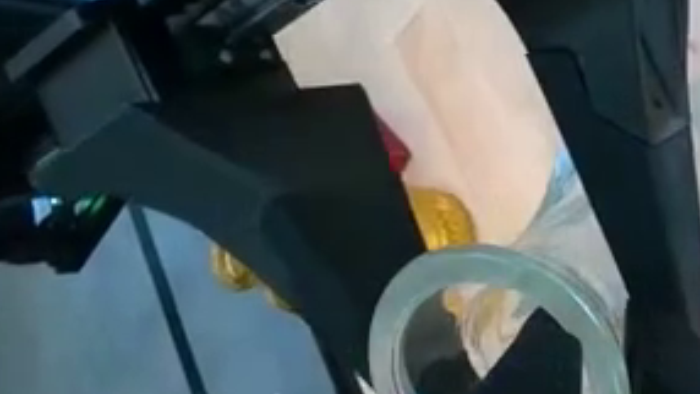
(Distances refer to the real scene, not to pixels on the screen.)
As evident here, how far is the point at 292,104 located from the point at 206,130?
22 millimetres

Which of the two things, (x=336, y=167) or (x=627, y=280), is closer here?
(x=627, y=280)

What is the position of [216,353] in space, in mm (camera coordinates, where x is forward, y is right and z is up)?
(2194, -332, -410)

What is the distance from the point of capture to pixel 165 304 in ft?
7.847

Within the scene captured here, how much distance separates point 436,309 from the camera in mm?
123

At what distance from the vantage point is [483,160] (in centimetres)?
41.6

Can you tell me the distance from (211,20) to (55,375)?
3.034 meters

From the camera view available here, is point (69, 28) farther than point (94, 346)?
No

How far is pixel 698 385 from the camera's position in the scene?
0.240 feet

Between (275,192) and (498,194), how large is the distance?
289 mm

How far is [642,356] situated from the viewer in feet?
0.267

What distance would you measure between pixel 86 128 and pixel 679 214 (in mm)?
95

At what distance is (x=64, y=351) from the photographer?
114.38 inches

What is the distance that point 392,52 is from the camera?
47.1 cm

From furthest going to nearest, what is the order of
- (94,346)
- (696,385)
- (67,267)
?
(94,346) → (67,267) → (696,385)

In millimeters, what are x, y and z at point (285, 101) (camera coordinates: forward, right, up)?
(151, -11, 17)

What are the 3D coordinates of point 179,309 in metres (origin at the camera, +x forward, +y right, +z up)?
(2.335, -0.449, -0.311)

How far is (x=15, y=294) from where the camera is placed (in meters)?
3.222

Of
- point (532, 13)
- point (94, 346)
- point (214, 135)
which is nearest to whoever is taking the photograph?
point (532, 13)

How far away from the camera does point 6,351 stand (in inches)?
129.69

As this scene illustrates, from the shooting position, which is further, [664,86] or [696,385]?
[664,86]

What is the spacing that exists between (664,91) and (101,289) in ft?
8.939

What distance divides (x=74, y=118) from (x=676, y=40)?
0.318 feet
